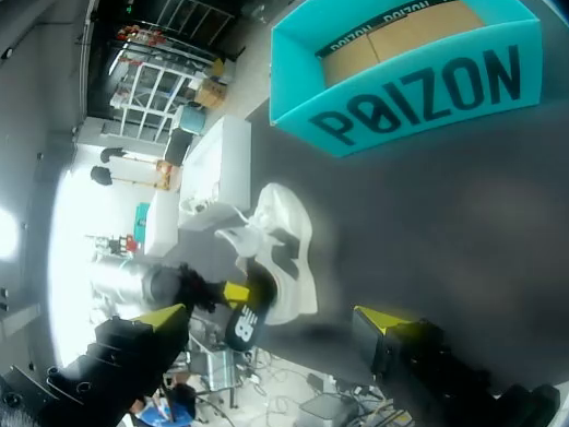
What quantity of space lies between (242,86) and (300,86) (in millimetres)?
2669

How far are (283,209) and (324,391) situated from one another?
46.96 inches

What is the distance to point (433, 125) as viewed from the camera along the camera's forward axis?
27.1 centimetres

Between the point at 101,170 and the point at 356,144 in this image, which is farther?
the point at 101,170

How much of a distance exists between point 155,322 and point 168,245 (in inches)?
49.34

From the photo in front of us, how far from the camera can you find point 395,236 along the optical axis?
317 millimetres

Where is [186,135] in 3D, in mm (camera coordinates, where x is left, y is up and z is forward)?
(763, 619, 1626)

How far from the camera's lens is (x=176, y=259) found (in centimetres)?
114.9

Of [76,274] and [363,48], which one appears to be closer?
[363,48]

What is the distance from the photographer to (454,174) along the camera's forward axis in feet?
0.836

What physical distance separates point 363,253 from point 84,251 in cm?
190.7

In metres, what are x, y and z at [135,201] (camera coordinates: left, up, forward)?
(2.891, 0.269, 3.840)

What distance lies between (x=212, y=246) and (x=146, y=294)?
17.08 inches

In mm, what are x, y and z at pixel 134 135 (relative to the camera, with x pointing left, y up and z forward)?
(3152, 1707, 3972)

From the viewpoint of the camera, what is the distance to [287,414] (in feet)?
4.231

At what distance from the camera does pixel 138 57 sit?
2.098 meters

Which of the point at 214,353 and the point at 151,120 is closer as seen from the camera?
the point at 214,353

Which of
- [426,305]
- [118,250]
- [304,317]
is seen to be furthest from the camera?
[118,250]

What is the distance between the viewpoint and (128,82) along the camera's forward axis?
9.737 feet

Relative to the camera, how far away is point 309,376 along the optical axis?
1226 mm

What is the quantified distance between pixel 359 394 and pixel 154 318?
1227 mm

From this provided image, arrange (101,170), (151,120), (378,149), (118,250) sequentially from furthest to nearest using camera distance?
(151,120) → (101,170) → (118,250) → (378,149)

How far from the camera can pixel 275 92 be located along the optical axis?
340 millimetres
